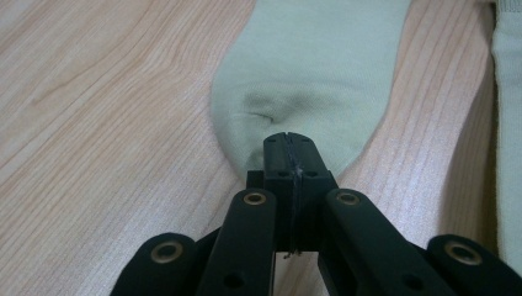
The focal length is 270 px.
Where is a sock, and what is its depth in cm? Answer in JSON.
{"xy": [303, 78], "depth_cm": 11.4}
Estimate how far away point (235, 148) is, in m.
0.104
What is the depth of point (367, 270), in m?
0.050
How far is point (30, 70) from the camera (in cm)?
14.0
